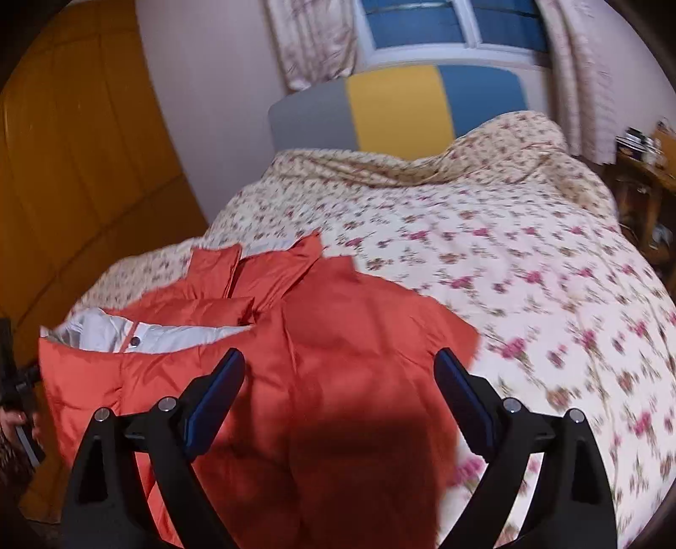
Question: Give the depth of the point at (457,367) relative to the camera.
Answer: 9.4 centimeters

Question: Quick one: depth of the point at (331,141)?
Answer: 93.2 centimeters

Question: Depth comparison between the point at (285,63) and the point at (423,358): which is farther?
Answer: The point at (285,63)

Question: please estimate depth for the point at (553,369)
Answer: 16.3 centimeters

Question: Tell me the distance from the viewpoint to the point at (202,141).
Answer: 136.3 centimeters

